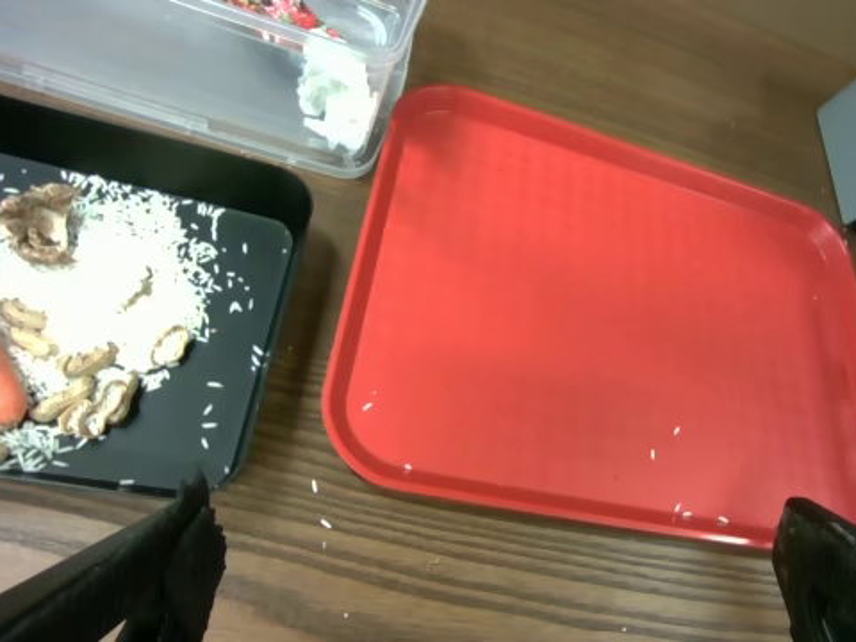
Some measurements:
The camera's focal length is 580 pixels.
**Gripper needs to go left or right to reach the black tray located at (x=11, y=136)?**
Left, judging by the image.

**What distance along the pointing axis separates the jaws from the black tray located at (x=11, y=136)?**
That'd be 24.9cm.

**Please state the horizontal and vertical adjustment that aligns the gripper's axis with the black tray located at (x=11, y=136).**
It's 26.2cm to the left and 2.7cm up in the gripper's frame.

